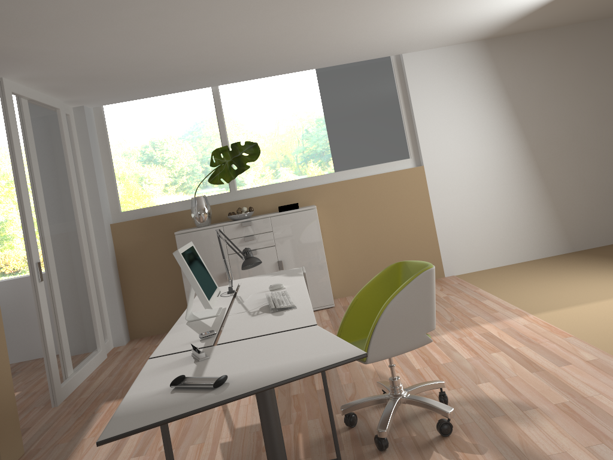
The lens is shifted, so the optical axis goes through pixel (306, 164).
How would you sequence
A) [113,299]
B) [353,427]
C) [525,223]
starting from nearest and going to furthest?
[353,427], [113,299], [525,223]

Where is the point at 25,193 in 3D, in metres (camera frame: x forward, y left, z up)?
(4.21, 2.25, -0.23)

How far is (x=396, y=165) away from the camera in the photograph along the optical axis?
20.2 ft

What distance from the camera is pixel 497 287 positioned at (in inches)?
206

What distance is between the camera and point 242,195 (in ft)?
19.9

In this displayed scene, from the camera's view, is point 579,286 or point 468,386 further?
point 579,286

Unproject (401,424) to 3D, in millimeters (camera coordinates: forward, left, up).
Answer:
(2820, -508, -1388)

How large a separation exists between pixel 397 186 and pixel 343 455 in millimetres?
3755

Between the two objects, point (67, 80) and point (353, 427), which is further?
point (67, 80)

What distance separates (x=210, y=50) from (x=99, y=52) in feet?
3.02

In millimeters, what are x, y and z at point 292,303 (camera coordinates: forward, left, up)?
(2959, 79, -778)

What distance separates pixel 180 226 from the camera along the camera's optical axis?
5919 mm

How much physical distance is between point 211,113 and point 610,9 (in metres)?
4.62

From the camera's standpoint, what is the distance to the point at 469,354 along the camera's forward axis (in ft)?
11.9

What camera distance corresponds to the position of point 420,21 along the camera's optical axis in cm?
486

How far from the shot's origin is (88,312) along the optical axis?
5.09m

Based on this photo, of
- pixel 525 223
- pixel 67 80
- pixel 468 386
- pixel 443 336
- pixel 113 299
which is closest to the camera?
pixel 468 386

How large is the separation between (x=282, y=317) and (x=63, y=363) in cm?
264

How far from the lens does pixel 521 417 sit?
266cm

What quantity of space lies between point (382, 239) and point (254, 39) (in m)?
2.81

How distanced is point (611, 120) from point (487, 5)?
8.66ft

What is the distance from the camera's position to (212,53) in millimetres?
4636

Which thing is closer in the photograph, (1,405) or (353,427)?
(353,427)
